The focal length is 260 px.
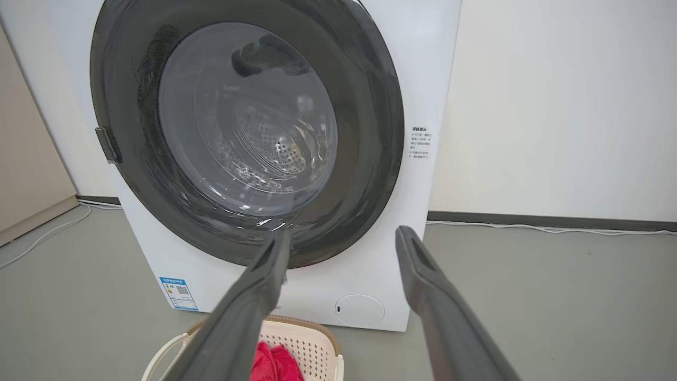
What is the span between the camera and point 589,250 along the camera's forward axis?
817mm

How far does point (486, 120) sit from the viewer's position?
0.824 m

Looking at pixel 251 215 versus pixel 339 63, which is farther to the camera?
pixel 251 215

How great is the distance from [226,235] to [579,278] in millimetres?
938

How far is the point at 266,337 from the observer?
508mm

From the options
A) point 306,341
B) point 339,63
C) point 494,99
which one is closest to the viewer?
point 339,63

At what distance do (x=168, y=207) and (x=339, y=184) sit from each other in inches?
13.12

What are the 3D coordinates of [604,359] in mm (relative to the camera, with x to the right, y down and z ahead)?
(555, 311, 515)

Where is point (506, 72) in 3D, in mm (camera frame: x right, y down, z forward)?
(488, -408, 750)

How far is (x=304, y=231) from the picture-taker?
471mm

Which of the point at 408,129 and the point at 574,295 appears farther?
the point at 574,295

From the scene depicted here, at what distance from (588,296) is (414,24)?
0.800 meters

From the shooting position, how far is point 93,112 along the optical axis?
1.394ft

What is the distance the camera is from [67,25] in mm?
367

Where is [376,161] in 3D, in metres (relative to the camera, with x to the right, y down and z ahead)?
(0.055, -0.076, 0.395)

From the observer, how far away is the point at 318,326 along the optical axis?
0.475 meters

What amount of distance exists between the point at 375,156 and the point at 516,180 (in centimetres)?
75.1

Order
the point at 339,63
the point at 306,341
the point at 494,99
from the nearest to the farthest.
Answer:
the point at 339,63 < the point at 306,341 < the point at 494,99

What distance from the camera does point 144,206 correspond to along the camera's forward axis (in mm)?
503

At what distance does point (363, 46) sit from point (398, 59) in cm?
5.8

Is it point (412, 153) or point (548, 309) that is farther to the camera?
point (548, 309)

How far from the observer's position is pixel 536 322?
614mm

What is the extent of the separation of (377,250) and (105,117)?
0.525 meters
